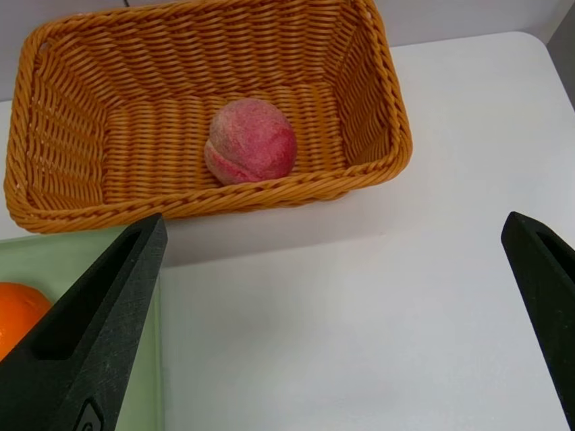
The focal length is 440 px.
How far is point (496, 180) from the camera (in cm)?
40.0
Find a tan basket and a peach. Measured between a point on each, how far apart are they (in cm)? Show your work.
Tan basket: pixel (131, 71), depth ~ 40.5 cm
Peach: pixel (251, 147), depth ~ 32.5 cm
Gap in the image plane ~ 14.9 cm
Depth gap = 40.5 - 32.5 = 8.0 cm
Straight-line distance = sqrt(gap in the image plane**2 + depth gap**2) = sqrt(14.9**2 + 8.0**2) = 16.9 cm
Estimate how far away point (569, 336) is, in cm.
8.8
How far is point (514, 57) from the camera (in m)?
0.452
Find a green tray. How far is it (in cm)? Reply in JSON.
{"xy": [40, 262], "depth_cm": 38.4}
